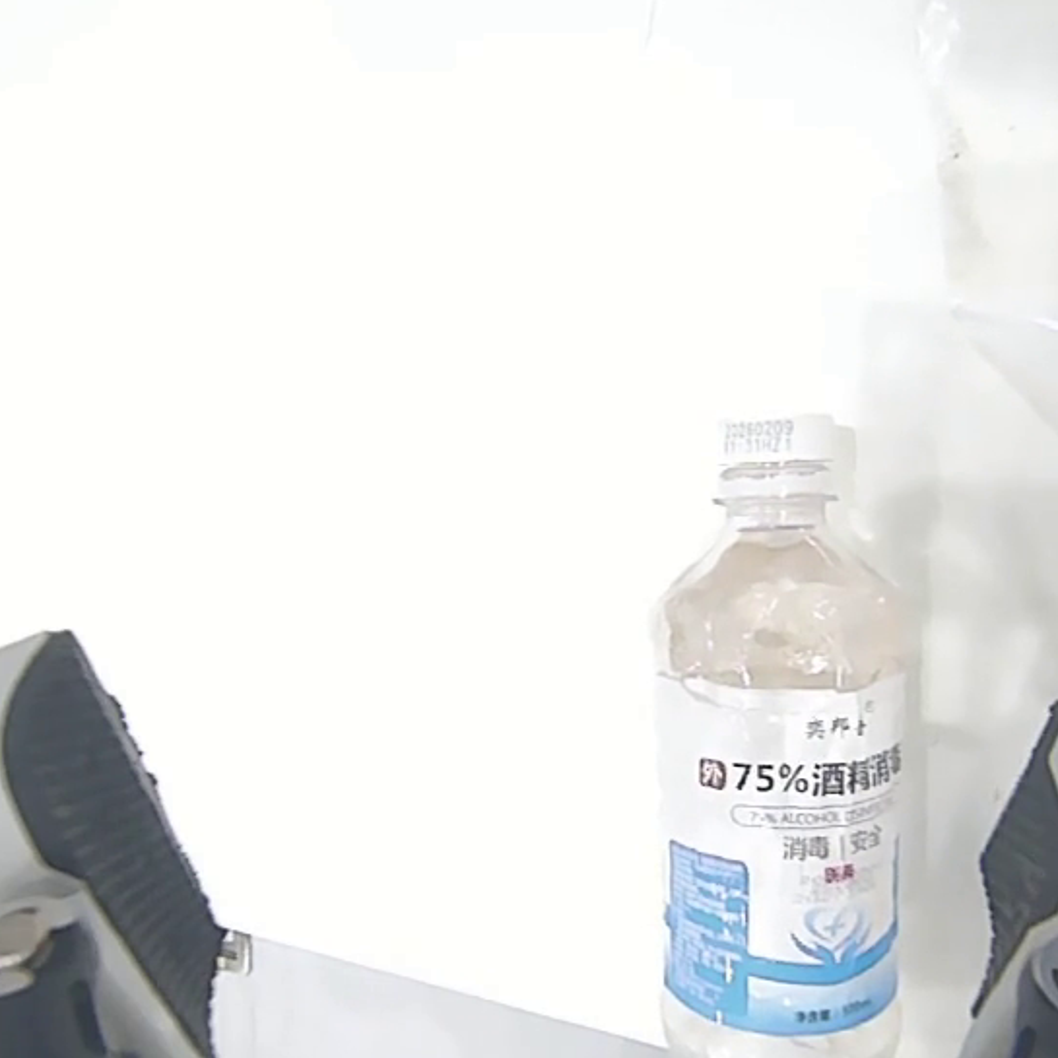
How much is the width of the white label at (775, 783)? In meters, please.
0.057 m
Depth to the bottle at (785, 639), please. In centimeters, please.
21.9 cm
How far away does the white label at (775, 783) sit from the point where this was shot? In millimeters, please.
221 mm
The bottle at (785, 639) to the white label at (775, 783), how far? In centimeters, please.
3.4 cm
